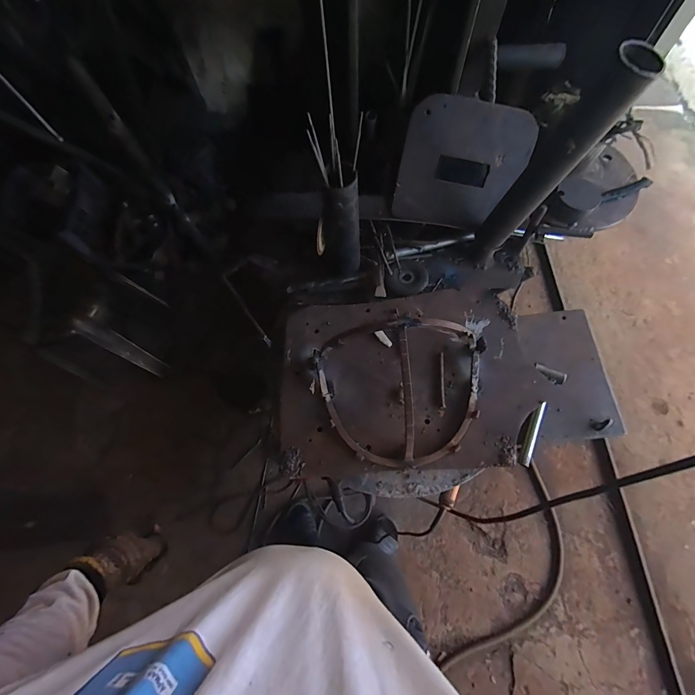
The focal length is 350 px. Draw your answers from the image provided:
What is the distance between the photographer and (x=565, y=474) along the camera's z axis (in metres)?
1.267

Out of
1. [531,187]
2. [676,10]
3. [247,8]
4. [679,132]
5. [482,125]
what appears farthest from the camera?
[679,132]

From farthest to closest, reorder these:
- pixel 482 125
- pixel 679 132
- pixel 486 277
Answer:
pixel 679 132 > pixel 486 277 > pixel 482 125

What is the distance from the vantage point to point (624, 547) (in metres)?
1.195

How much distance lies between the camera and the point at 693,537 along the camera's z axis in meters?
1.213

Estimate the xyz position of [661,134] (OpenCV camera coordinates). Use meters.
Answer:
(1.808, -1.223, 2.015)

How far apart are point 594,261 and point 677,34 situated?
80.5 cm

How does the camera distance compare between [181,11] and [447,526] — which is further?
[181,11]

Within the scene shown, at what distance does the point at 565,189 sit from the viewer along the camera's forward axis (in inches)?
23.77

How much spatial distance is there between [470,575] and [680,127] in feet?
8.516

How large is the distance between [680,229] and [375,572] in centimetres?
215.1

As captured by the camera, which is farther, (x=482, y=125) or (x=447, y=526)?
(x=447, y=526)

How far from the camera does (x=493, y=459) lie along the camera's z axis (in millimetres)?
509

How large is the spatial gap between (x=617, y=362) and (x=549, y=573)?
2.953 ft

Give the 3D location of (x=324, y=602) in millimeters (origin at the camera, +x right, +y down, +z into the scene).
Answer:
(-20, 229, 315)

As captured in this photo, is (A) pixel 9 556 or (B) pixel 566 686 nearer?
(B) pixel 566 686

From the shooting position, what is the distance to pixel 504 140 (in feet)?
1.917

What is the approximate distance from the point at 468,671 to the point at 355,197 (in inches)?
55.69

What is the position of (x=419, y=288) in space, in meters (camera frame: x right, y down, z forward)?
(0.131, -0.106, 0.634)

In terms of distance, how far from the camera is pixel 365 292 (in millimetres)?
629

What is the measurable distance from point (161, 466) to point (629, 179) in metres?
1.595

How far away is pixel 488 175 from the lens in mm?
614

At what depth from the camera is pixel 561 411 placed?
2.742 feet
